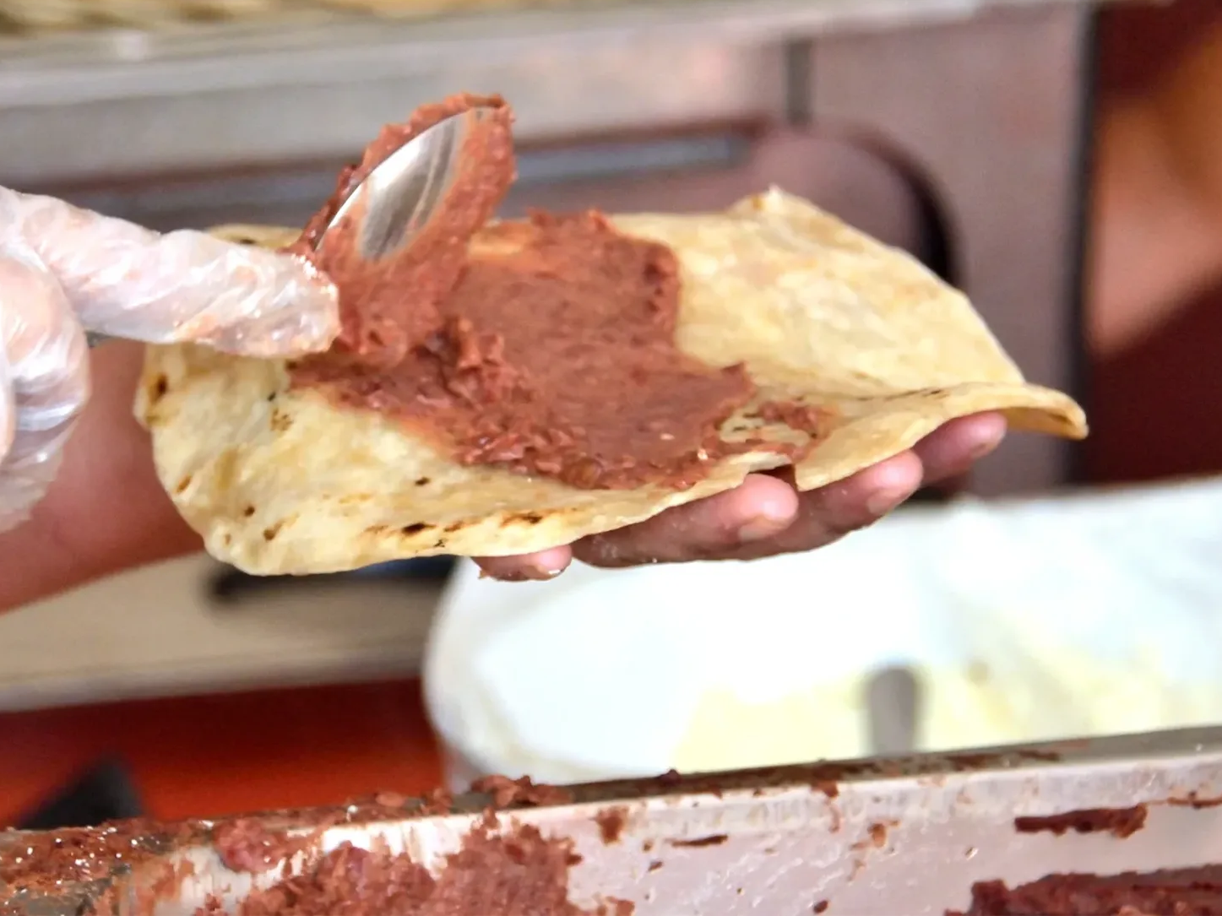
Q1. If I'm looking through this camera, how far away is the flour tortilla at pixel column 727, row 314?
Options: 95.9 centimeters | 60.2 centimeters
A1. 60.2 centimeters

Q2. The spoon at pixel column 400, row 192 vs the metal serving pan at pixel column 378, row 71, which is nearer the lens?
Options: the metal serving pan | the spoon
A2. the spoon

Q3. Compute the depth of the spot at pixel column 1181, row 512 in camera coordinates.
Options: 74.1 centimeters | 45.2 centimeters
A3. 74.1 centimeters

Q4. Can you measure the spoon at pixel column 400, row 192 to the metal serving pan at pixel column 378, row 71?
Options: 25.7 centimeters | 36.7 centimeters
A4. 25.7 centimeters

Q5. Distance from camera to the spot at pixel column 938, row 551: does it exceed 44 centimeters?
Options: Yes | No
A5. Yes

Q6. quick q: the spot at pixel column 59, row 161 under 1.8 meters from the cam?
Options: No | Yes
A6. Yes

